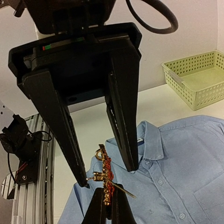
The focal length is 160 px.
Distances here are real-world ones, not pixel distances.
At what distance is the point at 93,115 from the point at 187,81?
0.38 m

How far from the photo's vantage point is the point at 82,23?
6.5cm

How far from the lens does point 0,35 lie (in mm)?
373

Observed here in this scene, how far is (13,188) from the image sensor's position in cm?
36.4

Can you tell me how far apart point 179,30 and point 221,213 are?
1.815 ft

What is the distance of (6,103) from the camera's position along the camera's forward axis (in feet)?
1.70

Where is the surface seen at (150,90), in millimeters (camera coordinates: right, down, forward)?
(144, -81, 584)

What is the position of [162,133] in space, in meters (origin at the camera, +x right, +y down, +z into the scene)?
(0.136, 0.057, 0.414)

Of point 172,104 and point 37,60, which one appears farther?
point 172,104

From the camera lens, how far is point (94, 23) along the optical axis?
67mm

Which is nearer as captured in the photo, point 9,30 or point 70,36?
point 70,36

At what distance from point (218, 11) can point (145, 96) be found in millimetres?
468

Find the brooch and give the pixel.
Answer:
(106,175)

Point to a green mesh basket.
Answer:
[206,77]

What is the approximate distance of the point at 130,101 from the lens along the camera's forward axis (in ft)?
0.33

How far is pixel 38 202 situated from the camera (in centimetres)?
32.7

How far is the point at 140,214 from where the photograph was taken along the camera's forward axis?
0.26 m

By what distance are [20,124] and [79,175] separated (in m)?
0.35

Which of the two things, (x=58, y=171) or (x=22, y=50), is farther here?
(x=58, y=171)
